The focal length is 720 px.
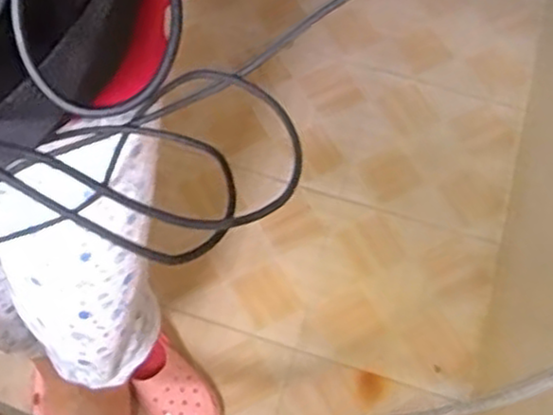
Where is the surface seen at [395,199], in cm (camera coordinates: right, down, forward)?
(21.4, -1.3, 133.0)

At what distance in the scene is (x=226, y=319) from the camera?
47.08 inches

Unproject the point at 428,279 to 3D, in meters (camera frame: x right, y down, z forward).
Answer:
(0.261, 0.125, 1.262)

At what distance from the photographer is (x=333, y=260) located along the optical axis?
4.160 ft

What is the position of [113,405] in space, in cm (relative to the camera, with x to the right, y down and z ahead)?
(-24.1, 29.1, 103.4)

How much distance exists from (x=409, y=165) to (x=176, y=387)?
59.7cm

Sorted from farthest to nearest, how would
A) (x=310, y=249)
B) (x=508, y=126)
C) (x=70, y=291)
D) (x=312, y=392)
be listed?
(x=508, y=126)
(x=310, y=249)
(x=312, y=392)
(x=70, y=291)

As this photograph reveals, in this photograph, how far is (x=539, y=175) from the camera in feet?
4.676

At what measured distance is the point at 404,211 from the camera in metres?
1.318

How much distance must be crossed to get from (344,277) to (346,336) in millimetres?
107

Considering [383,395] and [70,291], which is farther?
[383,395]

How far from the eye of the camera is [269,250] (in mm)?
1264

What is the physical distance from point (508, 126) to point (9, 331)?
1009mm

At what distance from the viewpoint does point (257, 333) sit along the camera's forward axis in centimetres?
119.3

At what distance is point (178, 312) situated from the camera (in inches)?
46.43

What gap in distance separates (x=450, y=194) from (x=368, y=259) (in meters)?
0.194

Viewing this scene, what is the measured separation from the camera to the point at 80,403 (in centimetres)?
102.3

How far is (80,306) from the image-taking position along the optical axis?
61.9cm

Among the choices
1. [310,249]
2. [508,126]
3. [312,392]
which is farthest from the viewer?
[508,126]

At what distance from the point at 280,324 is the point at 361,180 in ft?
1.051

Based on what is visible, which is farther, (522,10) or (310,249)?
(522,10)

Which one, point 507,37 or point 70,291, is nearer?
point 70,291
